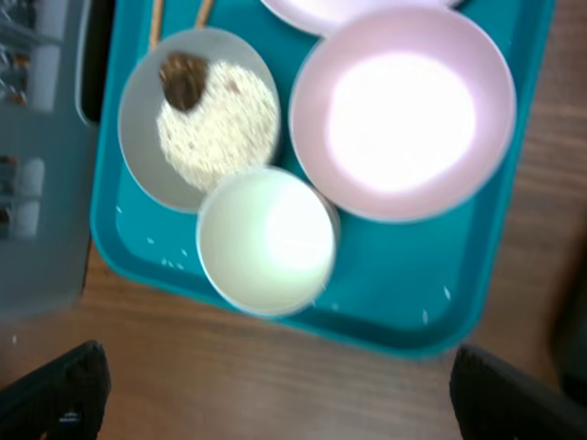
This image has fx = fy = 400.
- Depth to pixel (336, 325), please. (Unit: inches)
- Approx. 11.0 in
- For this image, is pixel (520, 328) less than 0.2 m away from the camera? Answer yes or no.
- No
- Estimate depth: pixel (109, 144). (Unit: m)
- Approx. 0.320 m
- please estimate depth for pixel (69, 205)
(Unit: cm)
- Approx. 31.8 cm
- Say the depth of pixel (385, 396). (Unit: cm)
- Approx. 28.1 cm
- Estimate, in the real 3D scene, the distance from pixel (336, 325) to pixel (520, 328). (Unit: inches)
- Approx. 4.5 in
